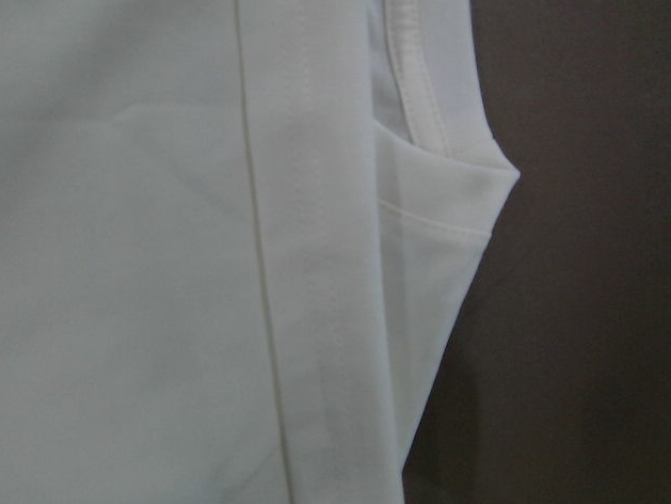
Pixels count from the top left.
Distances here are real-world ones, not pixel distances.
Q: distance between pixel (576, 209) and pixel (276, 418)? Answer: ~12.3cm
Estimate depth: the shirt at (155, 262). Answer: ~14.5cm
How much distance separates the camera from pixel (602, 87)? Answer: ~17.3cm
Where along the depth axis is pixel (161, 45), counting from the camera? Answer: ~14.5cm
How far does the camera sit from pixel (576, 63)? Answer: ~17.1cm
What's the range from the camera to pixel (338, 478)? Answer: ~15.2cm
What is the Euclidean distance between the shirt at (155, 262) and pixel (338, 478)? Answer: ~8.6cm
